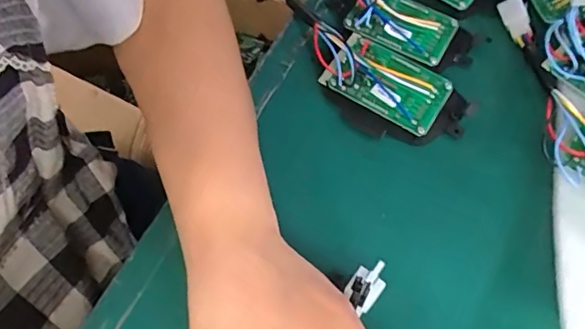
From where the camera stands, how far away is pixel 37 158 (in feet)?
1.14

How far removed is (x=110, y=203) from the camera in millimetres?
443

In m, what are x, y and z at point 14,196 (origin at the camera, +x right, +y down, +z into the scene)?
(-0.178, 0.021, 0.330)

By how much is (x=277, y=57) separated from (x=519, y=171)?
186 mm

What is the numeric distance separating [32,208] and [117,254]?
10.6 centimetres

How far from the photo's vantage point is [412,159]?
351 millimetres

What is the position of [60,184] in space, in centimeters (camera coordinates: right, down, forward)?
(-17.9, 1.6, 39.7)

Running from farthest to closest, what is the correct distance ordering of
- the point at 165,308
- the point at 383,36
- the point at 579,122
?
the point at 383,36
the point at 579,122
the point at 165,308

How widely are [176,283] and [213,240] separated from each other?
0.06 metres

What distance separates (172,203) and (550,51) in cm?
27.9

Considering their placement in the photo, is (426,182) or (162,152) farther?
(426,182)

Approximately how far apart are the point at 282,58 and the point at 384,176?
0.382 ft

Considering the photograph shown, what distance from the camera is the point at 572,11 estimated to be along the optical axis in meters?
0.36

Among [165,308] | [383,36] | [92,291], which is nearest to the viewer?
[165,308]

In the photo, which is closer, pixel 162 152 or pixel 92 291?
pixel 162 152

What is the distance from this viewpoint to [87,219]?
16.75 inches

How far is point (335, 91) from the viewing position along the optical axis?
0.36 meters

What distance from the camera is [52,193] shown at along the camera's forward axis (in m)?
0.39

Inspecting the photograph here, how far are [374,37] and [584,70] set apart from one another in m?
0.15

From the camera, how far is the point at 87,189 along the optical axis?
0.43 meters

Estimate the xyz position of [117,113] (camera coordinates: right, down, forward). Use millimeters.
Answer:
(-230, -67, 680)

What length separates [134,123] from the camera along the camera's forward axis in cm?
67.9
